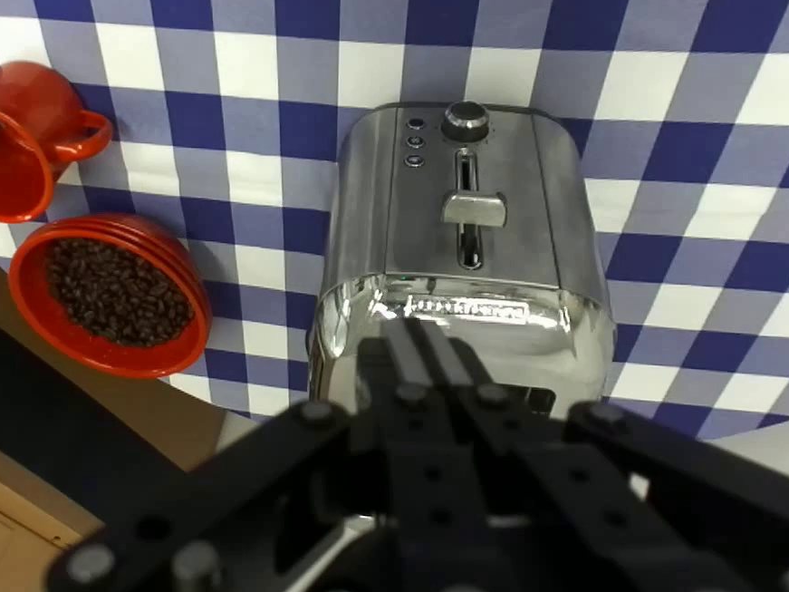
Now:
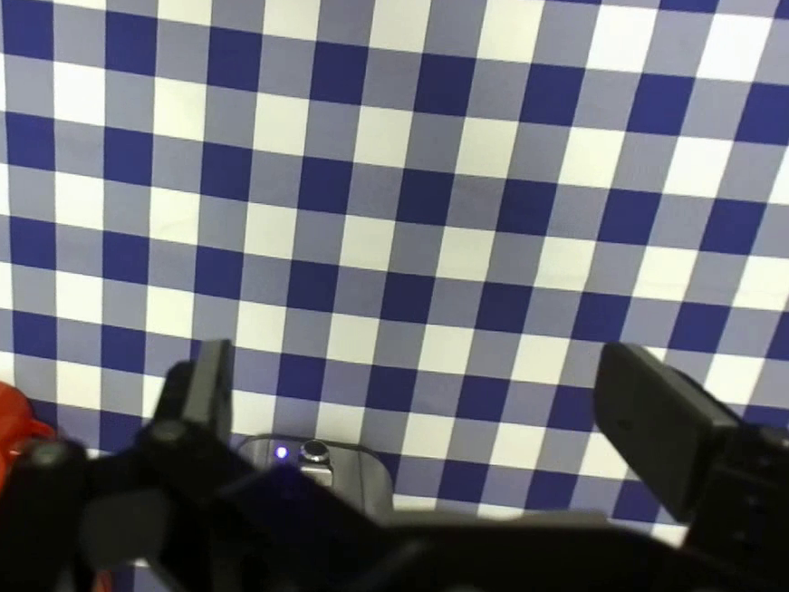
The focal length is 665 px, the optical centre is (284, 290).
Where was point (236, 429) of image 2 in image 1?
[346, 101]
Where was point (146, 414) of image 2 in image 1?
[226, 94]
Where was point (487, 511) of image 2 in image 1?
[715, 198]
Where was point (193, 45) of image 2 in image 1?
out of view
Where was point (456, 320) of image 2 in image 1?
out of view
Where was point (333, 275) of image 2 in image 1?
out of view
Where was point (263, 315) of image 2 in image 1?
out of view
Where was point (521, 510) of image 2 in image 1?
[771, 193]
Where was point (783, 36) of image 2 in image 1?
out of view
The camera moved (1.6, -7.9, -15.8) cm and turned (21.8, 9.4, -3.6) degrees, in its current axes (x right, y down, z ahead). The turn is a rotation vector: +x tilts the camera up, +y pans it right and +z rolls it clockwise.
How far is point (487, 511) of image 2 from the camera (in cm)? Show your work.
In image 1: (715, 198)
Lens distortion: small
Without the rotation = (715, 198) rotated by (-21.8, -9.4, 3.6) degrees = (579, 475)
Parallax in x = 579 - 487 = 92 px
Pixels from centre = 579 - 284 = 295 px
Depth = (focal length * move right - pixels from centre * move ahead) / parallax = (665 * 1.6 - 295 * (-15.8)) / 92 = (1064 - (-4661)) / 92 = 5725 / 92 = 62.2 cm
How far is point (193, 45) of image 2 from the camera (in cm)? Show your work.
In image 1: out of view, so can't triangulate
Estimated depth: about 50.4 cm
